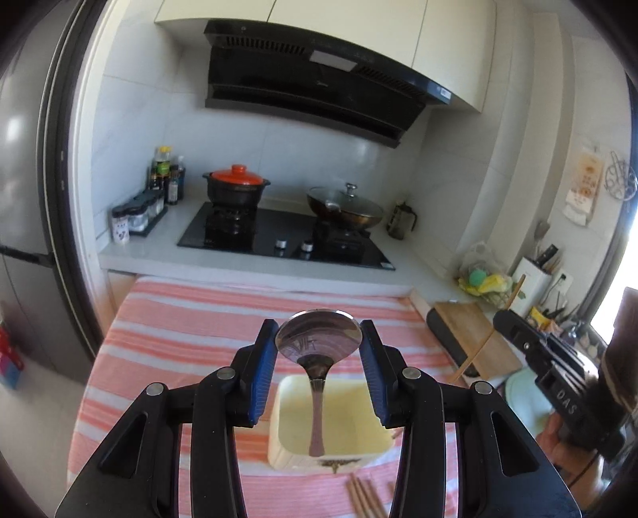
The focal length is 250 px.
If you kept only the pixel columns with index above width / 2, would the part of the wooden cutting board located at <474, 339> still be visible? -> Yes
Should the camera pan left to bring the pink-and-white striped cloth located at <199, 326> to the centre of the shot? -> Yes
